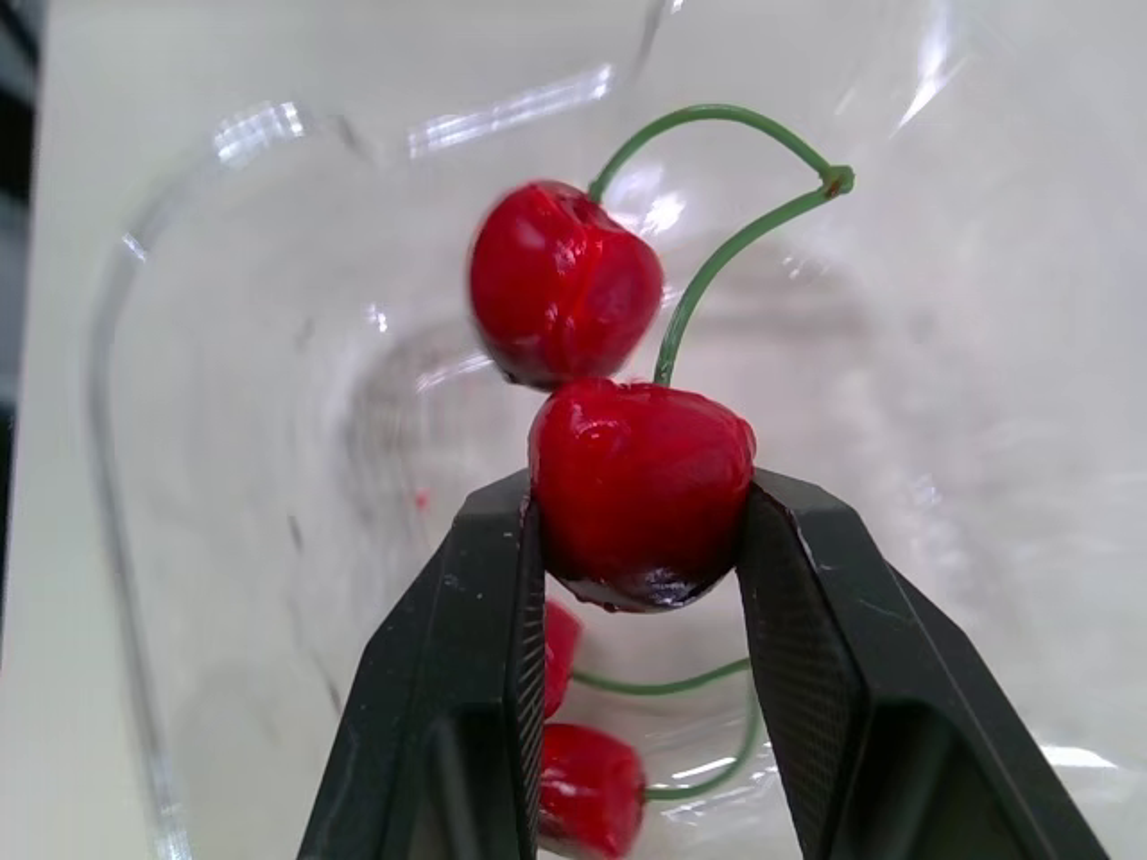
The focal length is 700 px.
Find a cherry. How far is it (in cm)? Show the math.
Location: (563, 282)
Edge pixels: (479, 231), (627, 352)
Size in pixels = √((627 − 479)² + (352 − 231)²) = 191 px
Real size ≈ 2.8 cm
Depth = focal length × real size / size in pixels = 700 × 2.8 / 191 = 10.3 cm
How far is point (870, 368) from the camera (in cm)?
16.8
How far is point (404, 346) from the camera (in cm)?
18.2
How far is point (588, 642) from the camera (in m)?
0.164
